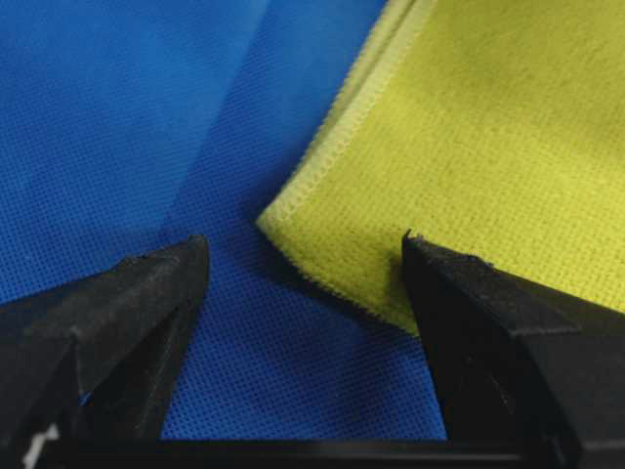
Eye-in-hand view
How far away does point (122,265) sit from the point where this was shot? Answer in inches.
5.2 in
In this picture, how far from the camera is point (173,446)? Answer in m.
0.086 m
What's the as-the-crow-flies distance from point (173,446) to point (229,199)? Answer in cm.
9.0 cm
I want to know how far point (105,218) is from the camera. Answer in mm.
160 mm
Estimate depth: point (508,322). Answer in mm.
99 mm
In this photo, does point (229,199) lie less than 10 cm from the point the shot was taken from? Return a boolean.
False
